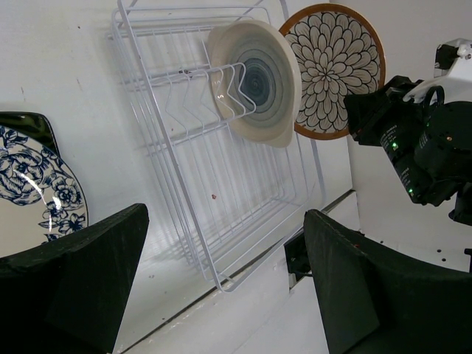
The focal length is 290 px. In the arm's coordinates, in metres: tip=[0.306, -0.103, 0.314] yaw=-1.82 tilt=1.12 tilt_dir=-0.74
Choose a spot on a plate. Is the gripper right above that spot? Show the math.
Plate: at (43, 206)
Going straight down, the gripper lands at: (77, 198)
Offset right in the image ≈ -0.033 m
Offset up in the image ≈ -0.009 m
Image right, in the arm's axes = (cos(yaw), sin(yaw)) = (cos(-1.82), sin(-1.82)) = (-0.247, -0.969)
Image up, in the arm's axes = (-sin(yaw), cos(yaw)) = (0.969, -0.247)
Move = offset right × image right + offset up × image up = -0.033 × (-0.247, -0.969) + (-0.009) × (0.969, -0.247) = (-0.001, 0.034) m
Goal = tip + move = (0.306, -0.103) + (-0.001, 0.034) = (0.305, -0.069) m
Distance to move = √((-0.001)² + 0.034²) = 0.034 m
Lined up (within 0.02 m)? 0.034 ≥ 0.02, so no
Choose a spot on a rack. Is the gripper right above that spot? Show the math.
Rack: at (231, 188)
Going straight down, the gripper lands at: (77, 198)
Offset right in the image ≈ 0.286 m
Offset up in the image ≈ 0.014 m
Image right, in the arm's axes = (cos(yaw), sin(yaw)) = (cos(-1.82), sin(-1.82)) = (-0.247, -0.969)
Image up, in the arm's axes = (-sin(yaw), cos(yaw)) = (0.969, -0.247)
Move = offset right × image right + offset up × image up = 0.286 × (-0.247, -0.969) + 0.014 × (0.969, -0.247) = (-0.057, -0.281) m
Goal = tip + move = (0.306, -0.103) + (-0.057, -0.281) = (0.249, -0.384) m
Distance to move = √((-0.057)² + (-0.281)²) = 0.287 m
Lined up (within 0.02 m)? 0.287 ≥ 0.02, so no
